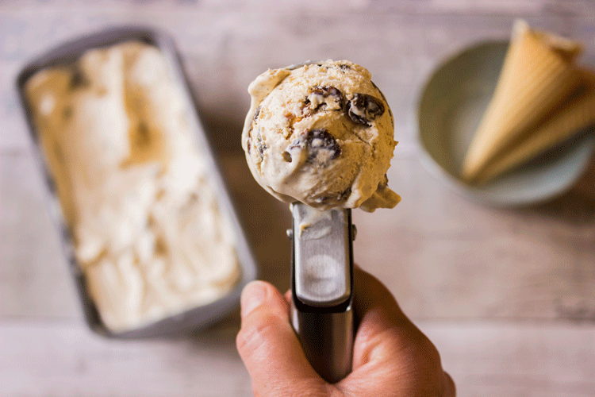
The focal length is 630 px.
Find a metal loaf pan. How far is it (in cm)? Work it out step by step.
Pixel: (214, 179)
Edge pixels: (88, 36), (190, 329)
Size in the image = √((190 − 88)² + (329 − 36)²) = 310 px
Physical size ≈ 22.3 cm
Distance = focal length × physical size ÷ size in the image = 630 × 22.3 ÷ 310 = 45.3 cm
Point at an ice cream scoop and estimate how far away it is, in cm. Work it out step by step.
Pixel: (323, 186)
Edge pixels: (316, 63), (330, 382)
Size in the image = √((330 − 316)² + (382 − 63)²) = 319 px
Physical size ≈ 13.7 cm
Distance = focal length × physical size ÷ size in the image = 630 × 13.7 ÷ 319 = 27.1 cm
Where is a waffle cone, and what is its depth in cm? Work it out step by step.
Pixel: (523, 94)
Edge pixels: (467, 180), (559, 39)
Size in the image = √((559 − 467)² + (180 − 39)²) = 168 px
Physical size ≈ 12.3 cm
Distance = focal length × physical size ÷ size in the image = 630 × 12.3 ÷ 168 = 46.1 cm
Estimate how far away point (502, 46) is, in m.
0.48
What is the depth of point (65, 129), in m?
0.48
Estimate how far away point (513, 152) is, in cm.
47.4
